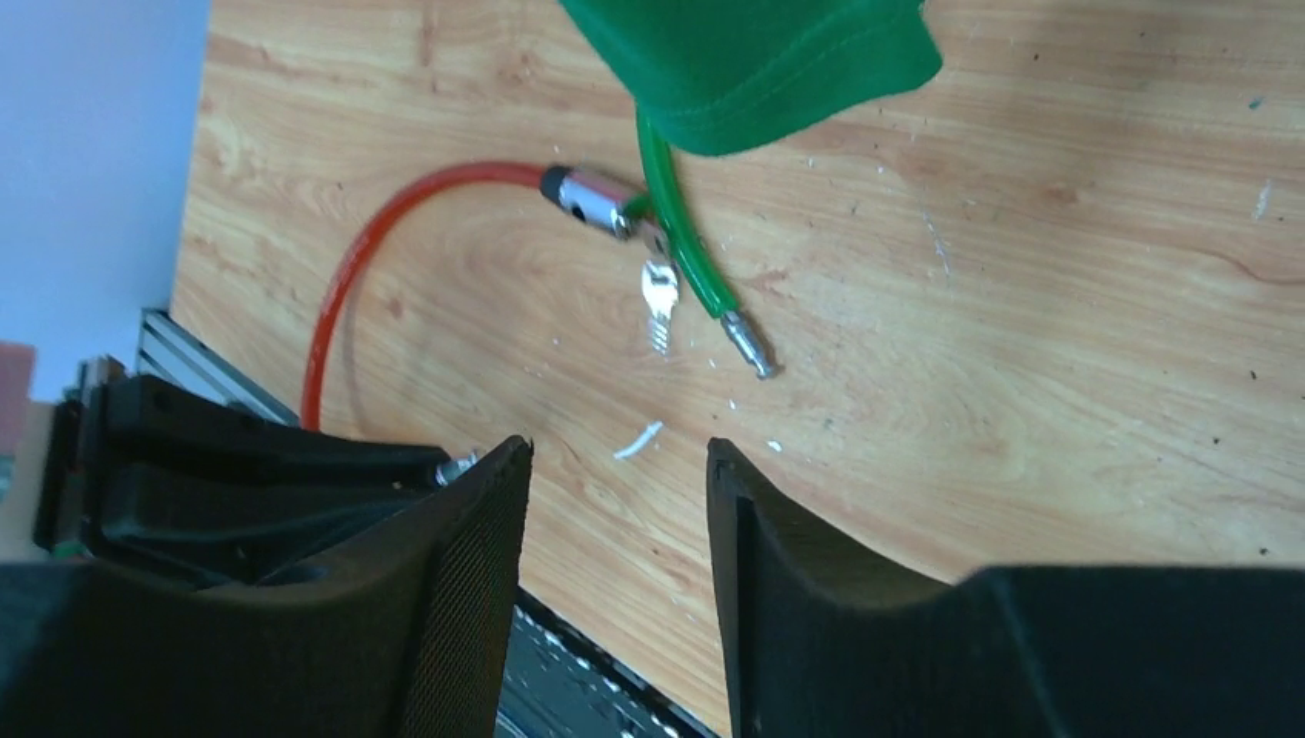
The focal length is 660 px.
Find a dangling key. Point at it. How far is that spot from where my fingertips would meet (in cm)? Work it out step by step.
Where the fingertips would meet: pixel (619, 452), depth: about 14.9 cm
Dangling key: pixel (659, 272), depth: about 31.5 cm
Forward = object depth - fingertip depth = 31.5 - 14.9 = 16.6 cm
Right of the fingertips: about 1.2 cm
Down from the fingertips: about -6.3 cm
Total distance = sqrt(forward^2 + right^2 + down^2) = sqrt(16.6^2 + 1.2^2 + (-6.3)^2) = 17.8 cm
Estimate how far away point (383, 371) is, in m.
0.441
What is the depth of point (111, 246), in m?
0.619
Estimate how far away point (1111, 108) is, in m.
0.214
